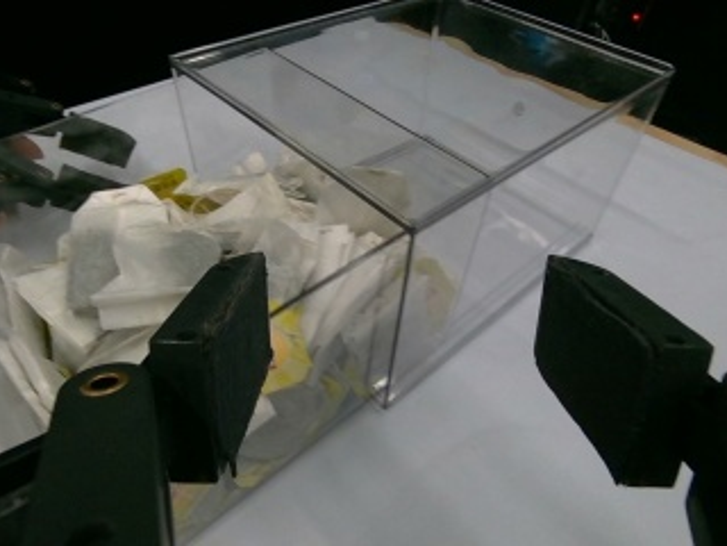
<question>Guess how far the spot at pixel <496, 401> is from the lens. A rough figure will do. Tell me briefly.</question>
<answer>234 millimetres, roughly.</answer>
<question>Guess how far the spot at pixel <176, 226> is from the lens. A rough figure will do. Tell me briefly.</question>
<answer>205 millimetres, roughly.</answer>
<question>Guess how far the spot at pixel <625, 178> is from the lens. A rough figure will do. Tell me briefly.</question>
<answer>371 millimetres, roughly.</answer>
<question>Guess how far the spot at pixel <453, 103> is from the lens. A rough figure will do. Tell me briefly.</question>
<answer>350 millimetres, roughly.</answer>
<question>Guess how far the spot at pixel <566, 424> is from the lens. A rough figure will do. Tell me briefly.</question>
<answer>227 millimetres, roughly.</answer>
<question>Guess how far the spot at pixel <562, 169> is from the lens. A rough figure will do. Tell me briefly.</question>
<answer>210 millimetres, roughly.</answer>
